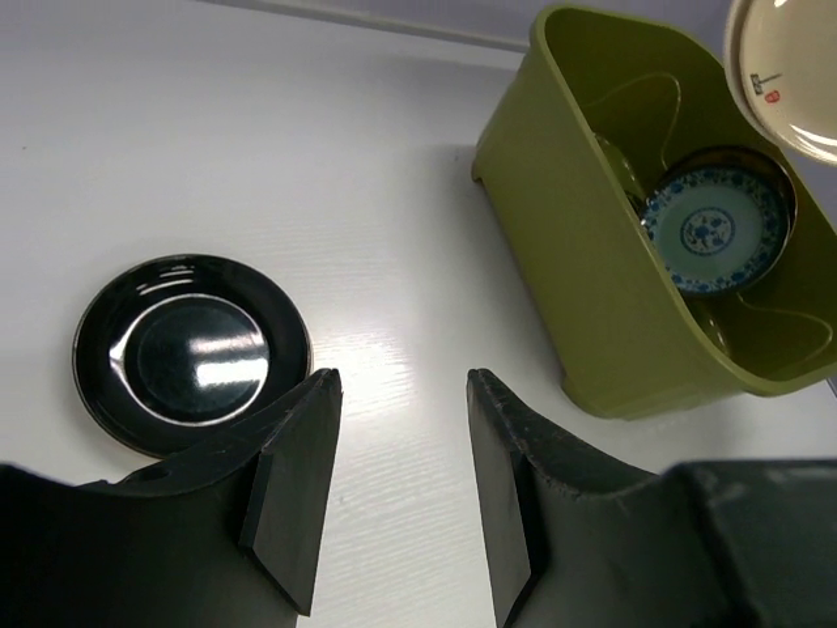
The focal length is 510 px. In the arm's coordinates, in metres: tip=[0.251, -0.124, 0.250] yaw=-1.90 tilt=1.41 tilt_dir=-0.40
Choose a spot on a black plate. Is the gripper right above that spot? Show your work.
Black plate: at (190, 353)
Spot straight below the gripper: (280, 503)
Offset right in the picture ≈ -0.073 m
Offset up in the picture ≈ 0.088 m
Picture right, in the arm's axes = (cos(yaw), sin(yaw)) = (cos(-1.90), sin(-1.90)) = (-0.323, -0.946)
Picture up, in the arm's axes = (-sin(yaw), cos(yaw)) = (0.946, -0.323)
Move = offset right * picture right + offset up * picture up = -0.073 * (-0.323, -0.946) + 0.088 * (0.946, -0.323) = (0.107, 0.041) m
Target = tip + move = (0.251, -0.124) + (0.107, 0.041) = (0.358, -0.083) m
Length of the move = sqrt(0.107^2 + 0.041^2) = 0.115 m
Lined up (within 0.02 m)? 0.115 >= 0.02, so no
